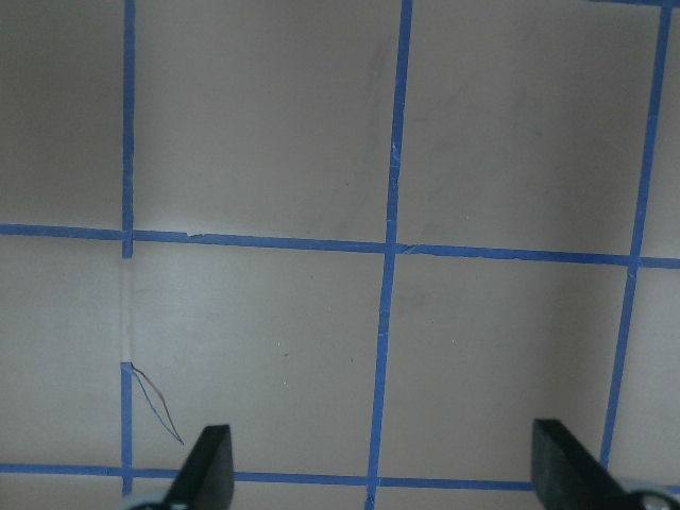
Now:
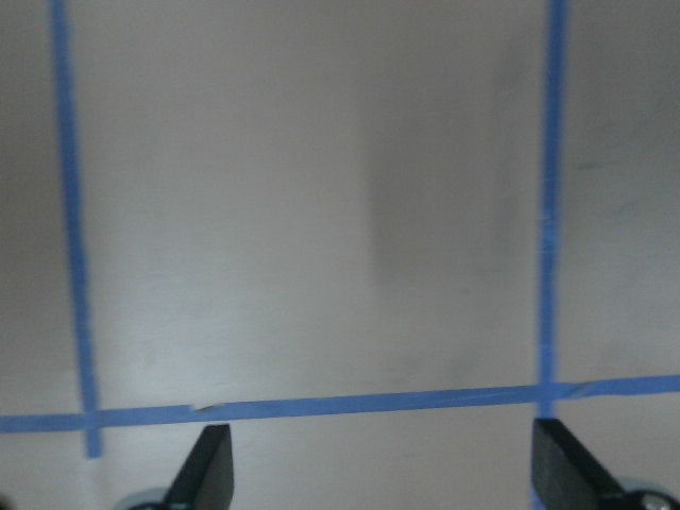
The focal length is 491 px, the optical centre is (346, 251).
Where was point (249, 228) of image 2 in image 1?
[229, 133]
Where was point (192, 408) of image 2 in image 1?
[188, 234]
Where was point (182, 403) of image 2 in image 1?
[181, 231]
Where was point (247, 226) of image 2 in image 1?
[228, 132]
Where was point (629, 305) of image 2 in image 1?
[439, 202]
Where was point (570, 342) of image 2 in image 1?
[405, 219]
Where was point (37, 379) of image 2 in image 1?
[98, 208]
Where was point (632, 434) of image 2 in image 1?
[437, 278]
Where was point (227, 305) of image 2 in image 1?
[213, 176]
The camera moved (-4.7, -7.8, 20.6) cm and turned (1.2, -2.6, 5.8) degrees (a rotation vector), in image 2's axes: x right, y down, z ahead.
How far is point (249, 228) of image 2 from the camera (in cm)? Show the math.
Same point in image 1: (229, 133)
Lens distortion: small
With the camera's turn undone = (229, 133) rotated by (-1.2, 2.6, -5.8) degrees = (242, 156)
Parallax in y = 156 − 228 = -72 px
Pixels from centre = 156 − 251 = -95 px
Depth = (focal length × move down − pixels from centre × move ahead) / parallax = (491 × (-7.8) − (-95) × 20.6) / (-72) = (-3829.8 − (-1957)) / (-72) = -1872.8 / (-72) = 26.0 cm
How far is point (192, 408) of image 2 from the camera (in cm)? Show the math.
Same point in image 1: (188, 234)
Lens distortion: small
With the camera's turn undone = (188, 234) rotated by (-1.2, 2.6, -5.8) degrees = (212, 259)
Parallax in y = 259 − 408 = -149 px
Pixels from centre = 259 − 251 = 8 px
Depth = (focal length × move down − pixels from centre × move ahead) / parallax = (491 × (-7.8) − 8 × 20.6) / (-149) = (-3829.8 − 164.8) / (-149) = -3994.6 / (-149) = 26.8 cm
